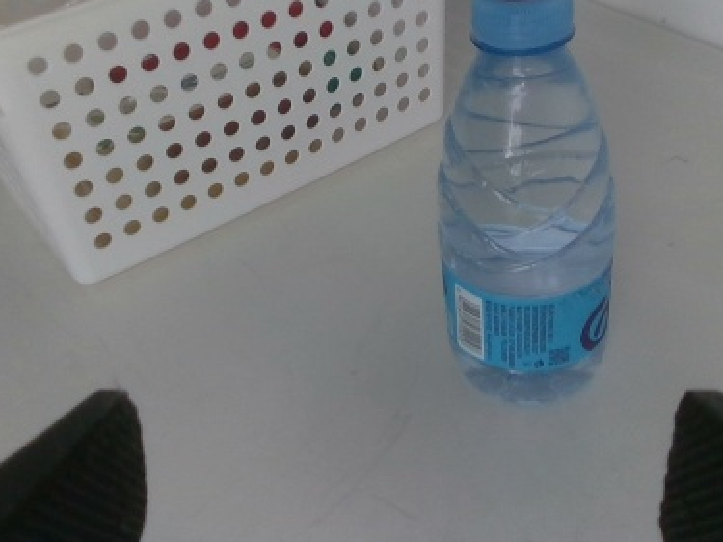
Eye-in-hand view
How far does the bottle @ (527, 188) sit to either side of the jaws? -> Right 4.6 centimeters.
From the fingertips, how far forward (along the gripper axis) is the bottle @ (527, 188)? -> Approx. 16.4 centimeters.
